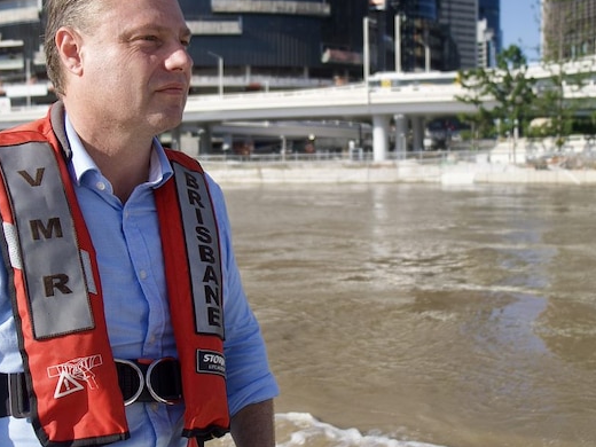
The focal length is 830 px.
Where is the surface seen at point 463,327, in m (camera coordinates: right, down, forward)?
(1.87, 1.17, 9.33)

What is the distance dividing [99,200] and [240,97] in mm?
63860

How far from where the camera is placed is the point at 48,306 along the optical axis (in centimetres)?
182

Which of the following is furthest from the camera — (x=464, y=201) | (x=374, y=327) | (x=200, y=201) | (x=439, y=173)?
(x=439, y=173)

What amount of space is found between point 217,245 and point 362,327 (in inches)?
291

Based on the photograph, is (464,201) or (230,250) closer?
(230,250)

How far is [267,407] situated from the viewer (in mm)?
2349

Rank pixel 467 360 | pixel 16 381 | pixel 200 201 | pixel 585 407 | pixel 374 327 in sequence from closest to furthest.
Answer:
pixel 16 381
pixel 200 201
pixel 585 407
pixel 467 360
pixel 374 327

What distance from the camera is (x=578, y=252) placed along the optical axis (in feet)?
53.4

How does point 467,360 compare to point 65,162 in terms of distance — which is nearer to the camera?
point 65,162

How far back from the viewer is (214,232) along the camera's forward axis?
2.26m

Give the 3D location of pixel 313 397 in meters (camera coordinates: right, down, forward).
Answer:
(0.12, 1.38, 6.62)

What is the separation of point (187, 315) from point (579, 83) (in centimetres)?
6033

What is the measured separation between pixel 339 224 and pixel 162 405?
22738mm

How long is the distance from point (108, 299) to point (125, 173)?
0.36m

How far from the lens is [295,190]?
4645 cm

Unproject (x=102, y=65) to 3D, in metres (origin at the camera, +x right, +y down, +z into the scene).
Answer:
(-0.48, -0.39, 2.02)

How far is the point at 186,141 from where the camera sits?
3013 inches

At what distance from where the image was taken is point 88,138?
208 centimetres

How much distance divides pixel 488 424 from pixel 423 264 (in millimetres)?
9416

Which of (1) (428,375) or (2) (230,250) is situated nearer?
(2) (230,250)

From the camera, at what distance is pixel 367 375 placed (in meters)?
7.27

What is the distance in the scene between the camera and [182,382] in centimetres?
203
